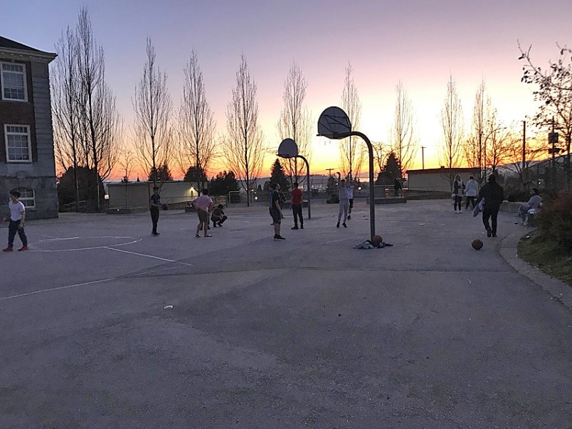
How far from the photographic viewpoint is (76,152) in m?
39.6

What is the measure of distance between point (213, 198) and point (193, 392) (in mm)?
34282

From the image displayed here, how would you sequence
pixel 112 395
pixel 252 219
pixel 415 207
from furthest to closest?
pixel 415 207 → pixel 252 219 → pixel 112 395

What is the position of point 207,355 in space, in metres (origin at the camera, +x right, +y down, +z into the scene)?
(-0.80, 1.44, 4.59)

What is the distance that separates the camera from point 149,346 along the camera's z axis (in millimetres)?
4867

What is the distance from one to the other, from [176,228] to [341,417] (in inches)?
664

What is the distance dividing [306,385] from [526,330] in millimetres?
2790

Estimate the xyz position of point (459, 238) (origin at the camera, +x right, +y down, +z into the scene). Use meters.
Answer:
(4.85, 0.68, 12.57)

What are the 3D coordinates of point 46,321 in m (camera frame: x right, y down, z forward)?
(-3.20, 1.42, 5.99)

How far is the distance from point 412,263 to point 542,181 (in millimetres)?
16132

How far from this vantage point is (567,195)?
886cm

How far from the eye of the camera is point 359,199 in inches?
1640

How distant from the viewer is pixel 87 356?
4.68 m

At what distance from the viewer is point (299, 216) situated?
1641cm

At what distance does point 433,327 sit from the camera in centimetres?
524

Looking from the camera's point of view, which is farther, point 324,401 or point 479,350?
point 479,350

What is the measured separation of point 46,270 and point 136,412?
303 inches

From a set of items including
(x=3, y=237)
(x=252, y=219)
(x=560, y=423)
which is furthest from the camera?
(x=252, y=219)

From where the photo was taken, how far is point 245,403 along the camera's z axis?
3.58 meters

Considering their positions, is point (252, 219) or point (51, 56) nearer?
point (252, 219)

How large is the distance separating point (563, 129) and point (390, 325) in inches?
320

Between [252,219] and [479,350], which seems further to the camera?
[252,219]

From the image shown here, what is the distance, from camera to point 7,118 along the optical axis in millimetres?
27766
